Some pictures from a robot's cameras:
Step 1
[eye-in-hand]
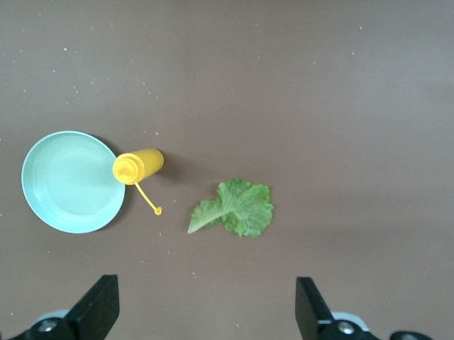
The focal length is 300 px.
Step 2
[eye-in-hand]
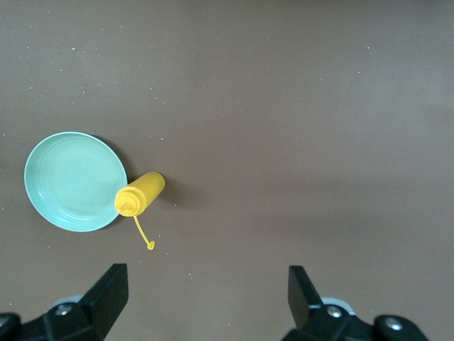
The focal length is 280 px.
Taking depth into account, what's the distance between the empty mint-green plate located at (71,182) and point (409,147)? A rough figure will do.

27 inches

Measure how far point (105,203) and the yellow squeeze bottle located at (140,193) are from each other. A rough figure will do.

7 inches

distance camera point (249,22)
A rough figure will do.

19 inches

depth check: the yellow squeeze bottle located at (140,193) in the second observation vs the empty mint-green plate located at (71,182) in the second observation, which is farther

the empty mint-green plate

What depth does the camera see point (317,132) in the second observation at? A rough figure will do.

21 inches

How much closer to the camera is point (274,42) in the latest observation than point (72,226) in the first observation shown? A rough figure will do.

4 inches

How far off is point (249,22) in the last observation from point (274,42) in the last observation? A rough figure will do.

2 inches

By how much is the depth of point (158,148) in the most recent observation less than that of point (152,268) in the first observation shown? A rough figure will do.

3 inches

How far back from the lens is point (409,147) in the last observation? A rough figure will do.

21 inches

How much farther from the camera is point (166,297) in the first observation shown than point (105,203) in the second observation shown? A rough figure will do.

3 inches

